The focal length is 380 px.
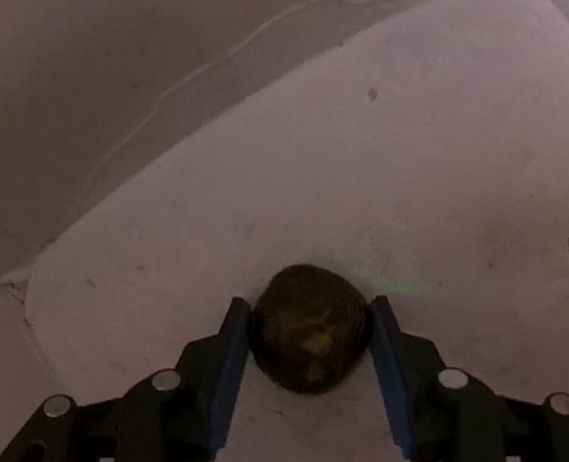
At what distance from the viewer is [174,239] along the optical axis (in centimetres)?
13.1

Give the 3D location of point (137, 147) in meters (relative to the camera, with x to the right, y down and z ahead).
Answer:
(-0.050, -0.027, 0.119)

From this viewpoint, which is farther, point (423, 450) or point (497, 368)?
point (497, 368)

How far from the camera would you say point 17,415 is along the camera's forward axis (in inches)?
3.97

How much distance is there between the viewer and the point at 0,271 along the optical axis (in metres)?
0.116

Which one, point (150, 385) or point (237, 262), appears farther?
point (237, 262)

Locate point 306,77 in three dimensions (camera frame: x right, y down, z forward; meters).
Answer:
(0.008, -0.056, 0.131)

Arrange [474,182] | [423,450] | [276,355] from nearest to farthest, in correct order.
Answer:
[423,450] → [276,355] → [474,182]

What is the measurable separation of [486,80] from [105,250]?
16.2cm

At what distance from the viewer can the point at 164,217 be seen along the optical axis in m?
0.131

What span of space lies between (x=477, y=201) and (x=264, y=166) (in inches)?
3.08

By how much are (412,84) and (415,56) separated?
0.51 inches

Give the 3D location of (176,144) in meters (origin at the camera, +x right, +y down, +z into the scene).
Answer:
(-0.040, -0.031, 0.132)

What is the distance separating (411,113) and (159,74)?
8.8 cm

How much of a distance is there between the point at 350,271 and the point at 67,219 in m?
0.106

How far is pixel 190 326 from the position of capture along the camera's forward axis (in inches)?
5.08

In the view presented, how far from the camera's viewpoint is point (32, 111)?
0.236ft

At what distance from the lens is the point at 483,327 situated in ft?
0.403

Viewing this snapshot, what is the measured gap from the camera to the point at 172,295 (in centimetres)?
13.0

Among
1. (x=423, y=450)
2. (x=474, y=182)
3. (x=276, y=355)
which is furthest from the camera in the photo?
(x=474, y=182)

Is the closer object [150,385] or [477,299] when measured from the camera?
[150,385]

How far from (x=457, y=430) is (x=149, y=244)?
113mm

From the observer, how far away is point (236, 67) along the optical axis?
113 mm
